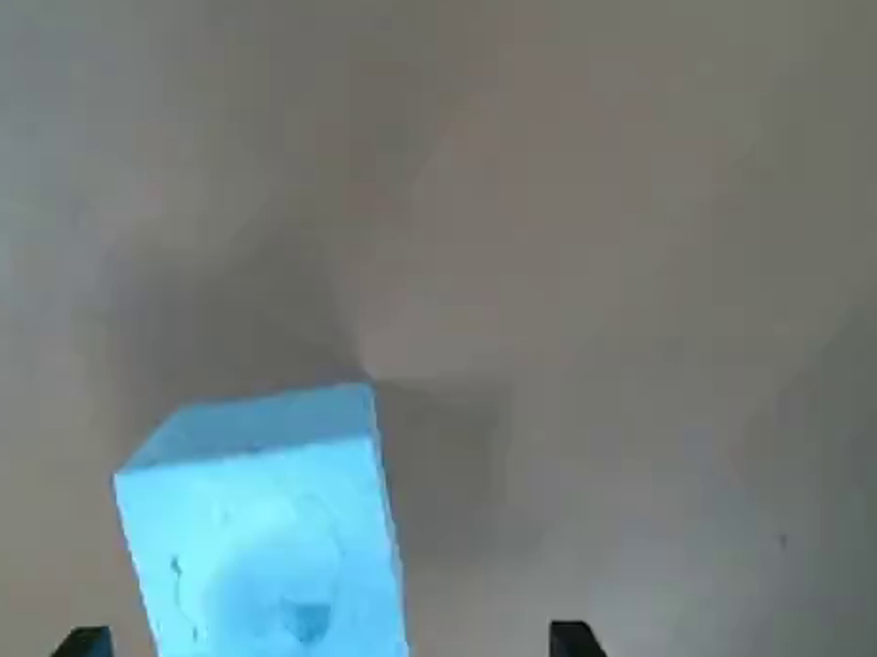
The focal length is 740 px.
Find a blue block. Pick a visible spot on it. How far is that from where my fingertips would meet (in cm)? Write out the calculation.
Where the fingertips would meet: pixel (338, 629), depth ≈ 15.6 cm
Blue block: pixel (251, 501), depth ≈ 16.7 cm
Ahead = object depth - fingertip depth = 16.7 - 15.6 = 1.1 cm
Right of the fingertips ≈ -2.0 cm
Down from the fingertips ≈ -2.5 cm
Distance = √(ahead² + right² + down²) = √(1.1² + (-2.0)² + (-2.5)²) = 3.4 cm
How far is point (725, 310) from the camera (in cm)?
21.5
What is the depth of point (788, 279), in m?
0.21
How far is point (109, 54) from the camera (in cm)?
19.9
